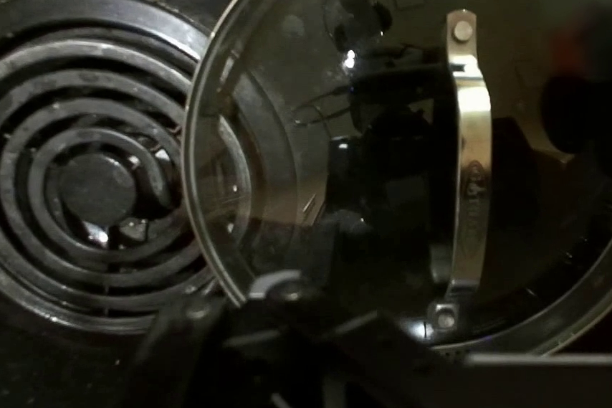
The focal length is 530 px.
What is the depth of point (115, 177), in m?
0.247
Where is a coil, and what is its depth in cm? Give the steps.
Pixel: (97, 188)
Edges: (59, 29), (85, 329)
Size in pixels = √((85 − 59)² + (329 − 29)²) = 301 px
Actual size ≈ 15.0 cm
Distance from the camera = focal length × actual size ÷ size in pixels = 530 × 15.0 ÷ 301 = 26.4 cm
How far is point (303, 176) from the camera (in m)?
0.250
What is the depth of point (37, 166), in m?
0.242
